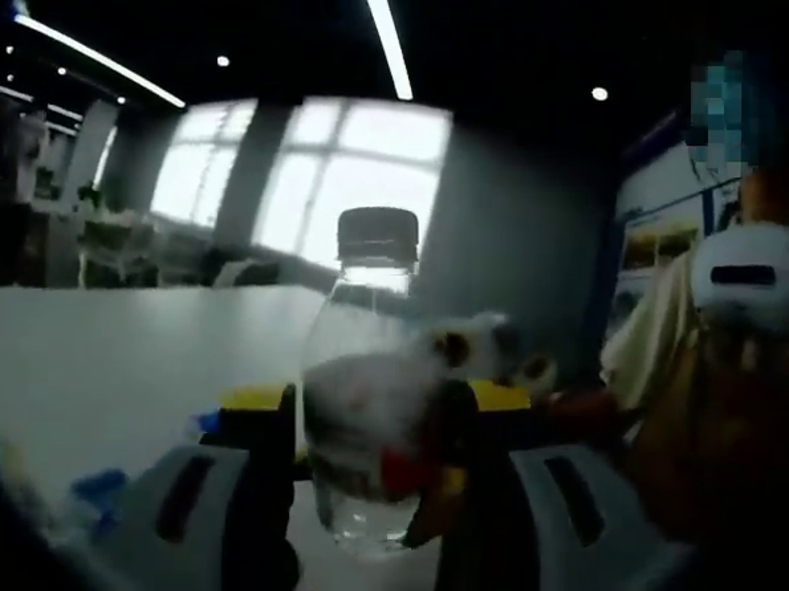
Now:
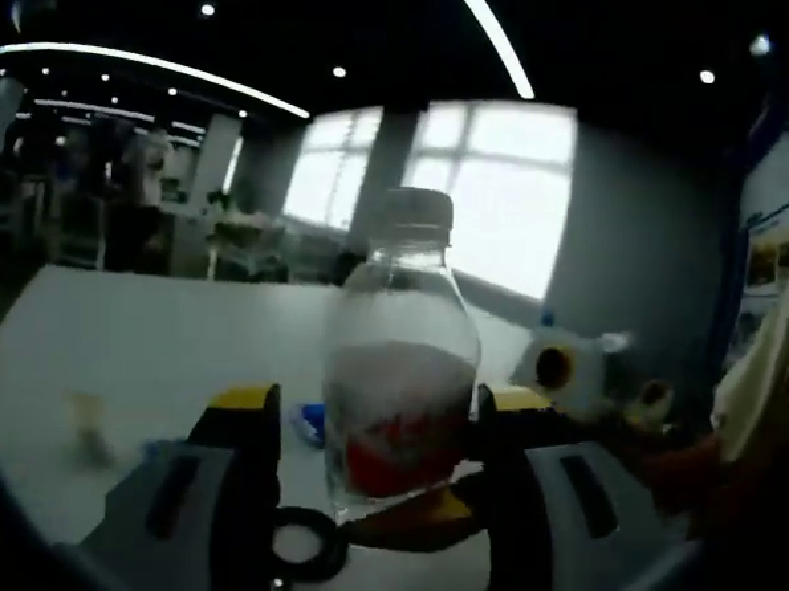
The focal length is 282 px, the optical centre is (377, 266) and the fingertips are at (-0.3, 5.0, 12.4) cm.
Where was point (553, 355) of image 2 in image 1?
[454, 340]
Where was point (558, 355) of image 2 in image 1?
[459, 339]
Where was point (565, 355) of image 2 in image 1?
[465, 339]
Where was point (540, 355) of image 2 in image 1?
[437, 340]
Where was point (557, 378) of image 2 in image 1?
[456, 359]
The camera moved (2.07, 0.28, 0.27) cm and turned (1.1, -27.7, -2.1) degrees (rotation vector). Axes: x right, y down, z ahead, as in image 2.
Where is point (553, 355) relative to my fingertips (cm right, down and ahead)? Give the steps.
Same point in image 1: (454, 340)
Lens distortion: too large to triangulate
Estimated depth ≈ 13.8 cm
Right of the camera ≈ 10.5 cm
Down from the camera ≈ 5.3 cm
From the fingertips = (right, down, depth) − fingertips = (10.5, 5.3, 13.8) − (-0.3, 5.0, 12.4) = (10.8, 0.3, 1.4) cm
If I closed now, would that point be between the fingertips? no
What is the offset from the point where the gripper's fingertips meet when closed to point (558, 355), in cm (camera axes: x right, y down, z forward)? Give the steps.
Same point in image 1: (459, 339)
Lens distortion: too large to triangulate
Estimated depth ≈ 13.4 cm
Right of the camera ≈ 10.6 cm
Down from the camera ≈ 5.2 cm
From the fingertips = (right, down, depth) − fingertips = (10.6, 5.2, 13.4) − (-0.3, 5.0, 12.4) = (10.9, 0.2, 1.0) cm
If I closed now, would that point be between the fingertips? no
